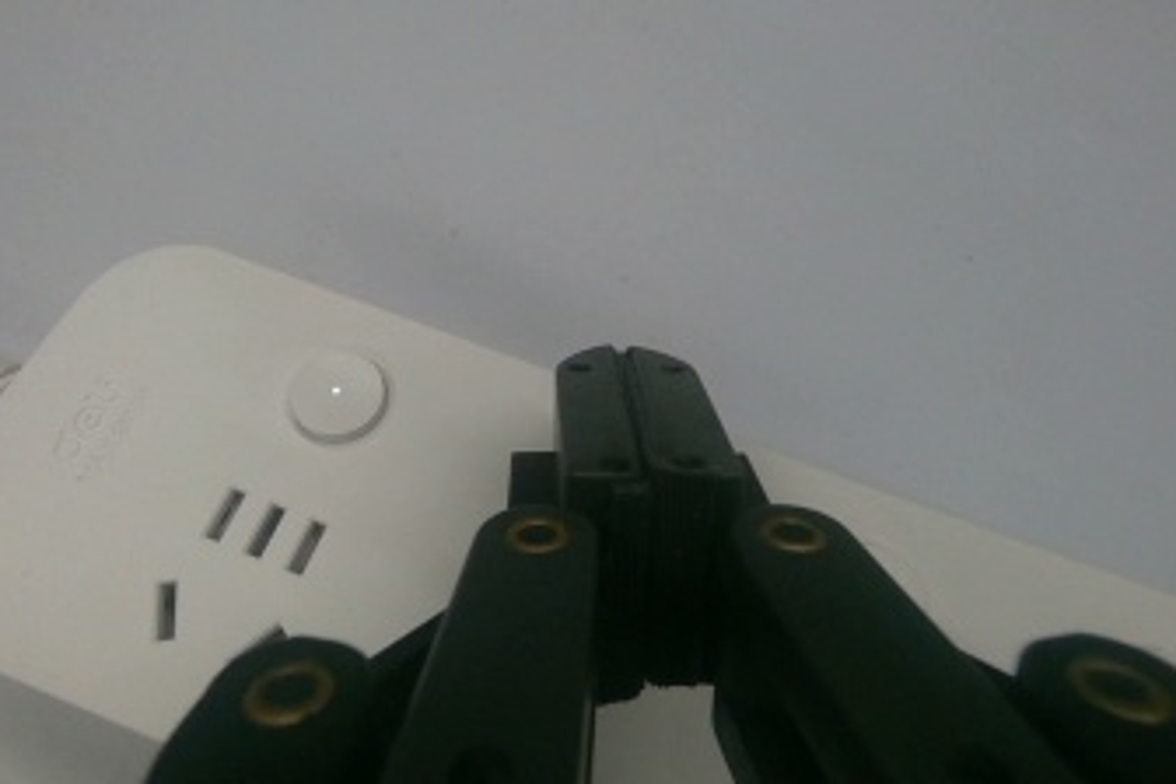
**Question:** If x increases rightward in the image, is the image x of the white power strip minus the image x of the round button at (x=337, y=397) negative or positive? Return JSON.
**Answer:** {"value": "negative"}

**Question:** To look directly at the white power strip, should a person facing the camera head-on turn right or left? Return JSON.
**Answer:** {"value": "right"}

**Question:** To move the round button at (x=337, y=397) toward the middle of the image, do I slide it left or right? Return JSON.
**Answer:** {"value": "right"}

